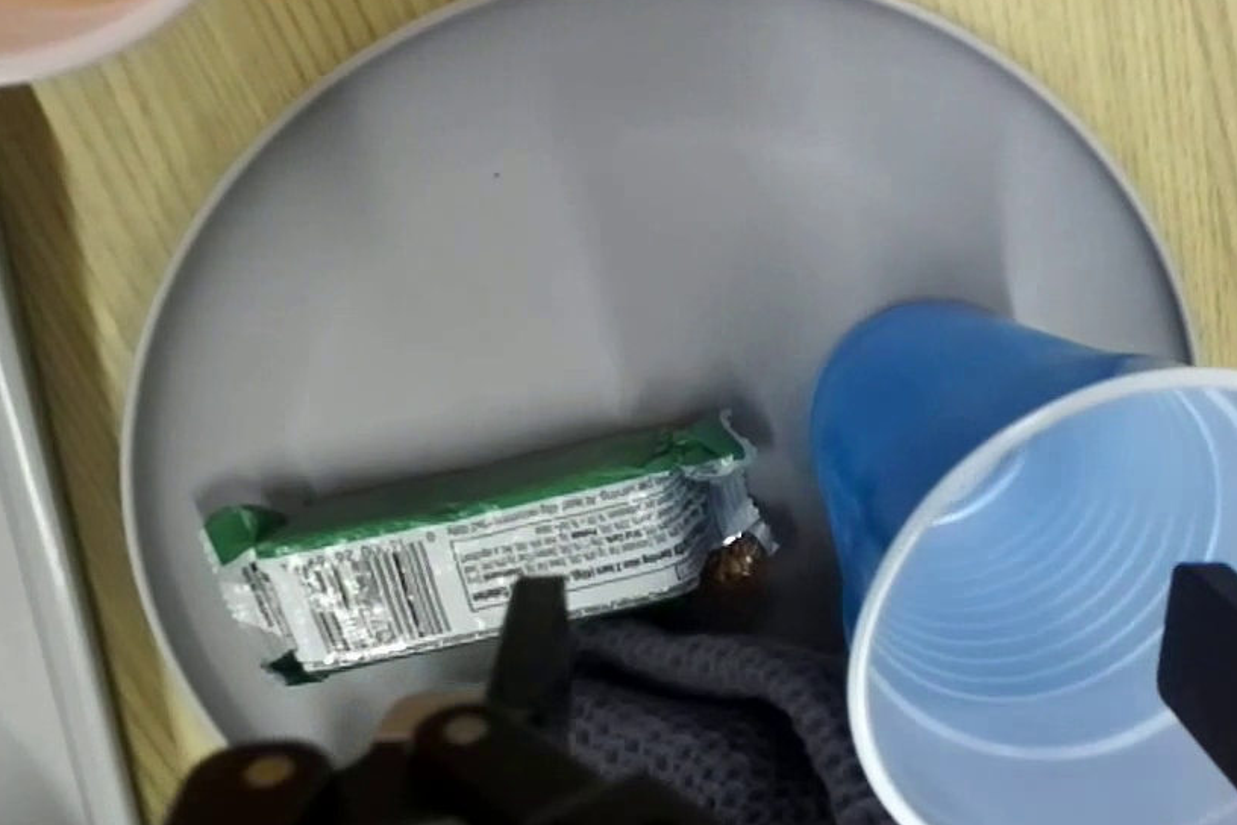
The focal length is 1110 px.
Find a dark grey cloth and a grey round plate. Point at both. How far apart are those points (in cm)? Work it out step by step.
Dark grey cloth: pixel (710, 728), depth: about 24.1 cm
Grey round plate: pixel (588, 182), depth: about 25.2 cm
Gap in the image plane: about 12.5 cm
Depth gap = 25.2 - 24.1 = 1.1 cm
Straight-line distance = sqrt(gap in the image plane^2 + depth gap^2) = sqrt(12.5^2 + 1.1^2) = 12.5 cm
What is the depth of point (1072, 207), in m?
0.255
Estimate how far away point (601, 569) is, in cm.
26.3
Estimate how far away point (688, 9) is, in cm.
23.3
